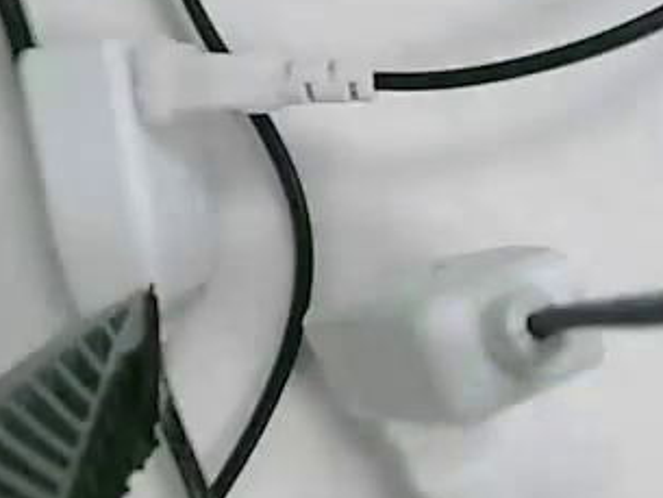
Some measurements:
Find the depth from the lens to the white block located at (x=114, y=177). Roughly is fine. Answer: 17 cm.
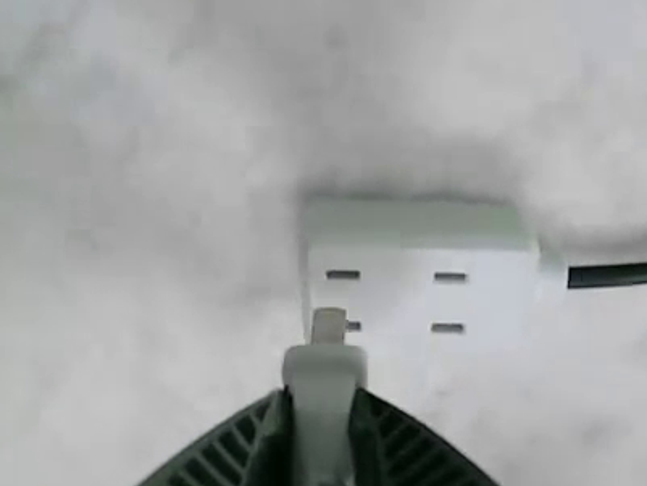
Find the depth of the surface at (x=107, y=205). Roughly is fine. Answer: 17 cm.
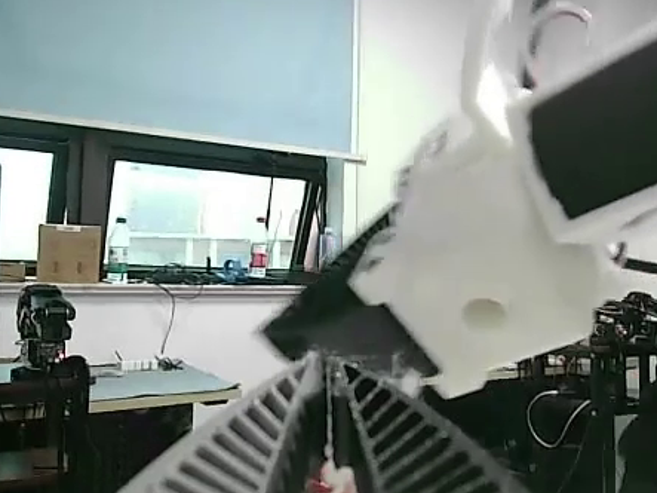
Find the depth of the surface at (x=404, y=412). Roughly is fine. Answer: 11 cm.
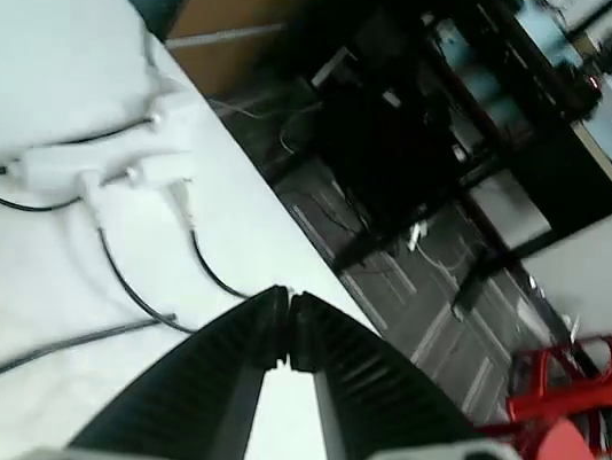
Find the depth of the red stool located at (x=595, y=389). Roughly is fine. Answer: 174 cm.
